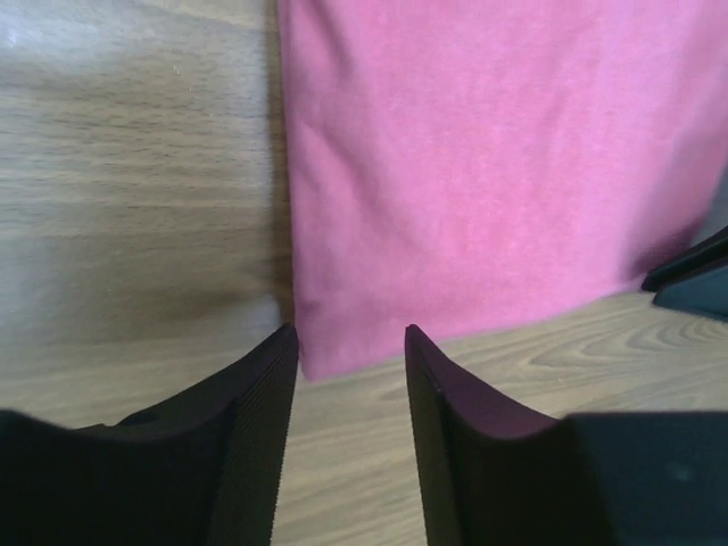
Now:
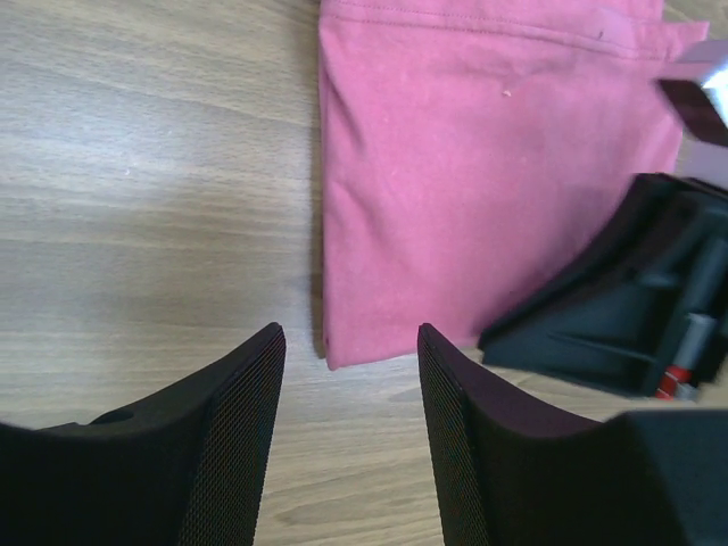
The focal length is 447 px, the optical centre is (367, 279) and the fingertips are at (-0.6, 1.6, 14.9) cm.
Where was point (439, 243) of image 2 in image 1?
[452, 206]
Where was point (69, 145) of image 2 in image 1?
out of view
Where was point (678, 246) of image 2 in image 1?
out of view
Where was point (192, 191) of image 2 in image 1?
[73, 143]
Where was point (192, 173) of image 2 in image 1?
[70, 112]
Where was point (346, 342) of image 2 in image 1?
[327, 345]
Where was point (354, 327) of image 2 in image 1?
[338, 324]
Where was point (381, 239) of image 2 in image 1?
[375, 205]
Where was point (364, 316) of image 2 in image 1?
[351, 310]
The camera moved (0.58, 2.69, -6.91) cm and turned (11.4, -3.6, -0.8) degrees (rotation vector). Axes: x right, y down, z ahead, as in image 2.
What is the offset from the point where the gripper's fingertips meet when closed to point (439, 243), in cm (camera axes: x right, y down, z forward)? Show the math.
Match in image 1: (452, 206)
Lens distortion: small
With the camera's turn undone = (452, 206) rotated by (-11.4, 3.6, 0.8) degrees = (481, 297)
Shift in y = 297 - 243 = 54 px
Pixels from centre = 297 - 279 = 18 px
Depth = (focal length * move down - pixels from centre * move ahead) / shift = (447 * 2.69 - 18 * (-6.91)) / 54 = (1202.43 - (-124.38)) / 54 = 1326.81 / 54 = 24.6 cm
Right of the camera = (x - centre x) * depth / focal length = (439 - 367) * 24.6 / 447 = 4.0 cm
Down from the camera = (y - centre y) * depth / focal length = (243 - 279) * 24.6 / 447 = -2.0 cm
From the fingertips = (right, down, depth) - fingertips = (4.0, -2.0, 24.6) - (-0.6, 1.6, 14.9) = (4.6, -3.6, 9.7) cm
Would closing now pinch that exact spot? no
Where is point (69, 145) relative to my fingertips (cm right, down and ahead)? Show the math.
Match in image 1: out of view, so can't triangulate
Depth by eye ~ 18.3 cm
Right of the camera ~ -12.4 cm
Down from the camera ~ -5.6 cm
From the fingertips = (right, down, depth) - fingertips = (-12.4, -5.6, 18.3) - (-0.6, 1.6, 14.9) = (-11.8, -7.2, 3.4) cm
Would closing now pinch that exact spot? no
